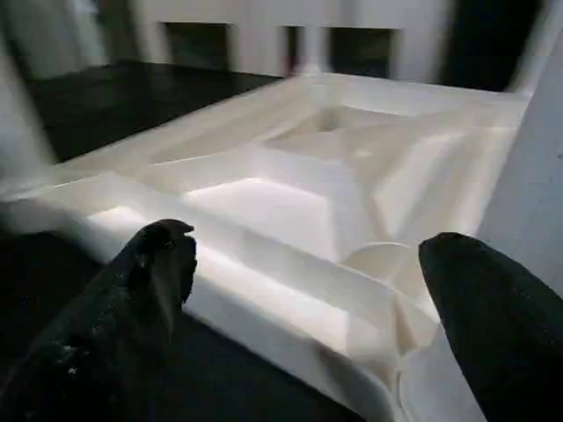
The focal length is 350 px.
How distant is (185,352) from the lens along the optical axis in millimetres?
209

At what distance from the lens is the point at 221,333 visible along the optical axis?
22.0cm
